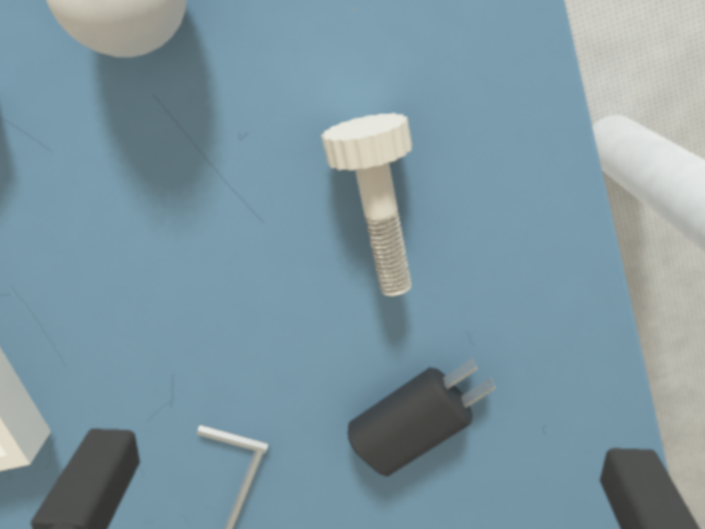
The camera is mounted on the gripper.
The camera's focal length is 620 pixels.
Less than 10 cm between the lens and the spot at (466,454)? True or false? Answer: false
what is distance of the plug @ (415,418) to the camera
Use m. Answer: about 0.250 m
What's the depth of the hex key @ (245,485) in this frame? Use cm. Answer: about 28.7 cm
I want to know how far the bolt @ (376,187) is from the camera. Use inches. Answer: about 8.1 in
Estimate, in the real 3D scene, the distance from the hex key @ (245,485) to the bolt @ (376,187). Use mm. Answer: about 162 mm
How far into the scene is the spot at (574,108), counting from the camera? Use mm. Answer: about 216 mm
